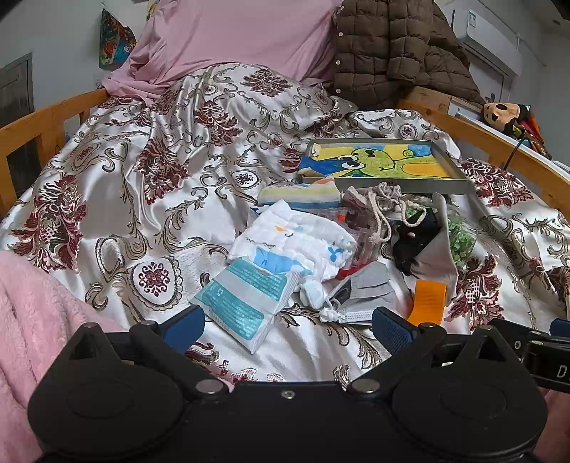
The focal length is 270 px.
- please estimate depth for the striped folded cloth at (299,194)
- about 39.3 cm
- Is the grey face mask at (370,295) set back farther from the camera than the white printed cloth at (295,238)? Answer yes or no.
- no
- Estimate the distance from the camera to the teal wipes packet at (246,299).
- about 22.7 cm
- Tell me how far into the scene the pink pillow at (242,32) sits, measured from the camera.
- about 88.2 cm
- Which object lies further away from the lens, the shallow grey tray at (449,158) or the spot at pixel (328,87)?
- the spot at pixel (328,87)
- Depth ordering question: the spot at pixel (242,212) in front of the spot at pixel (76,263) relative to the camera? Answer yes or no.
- no
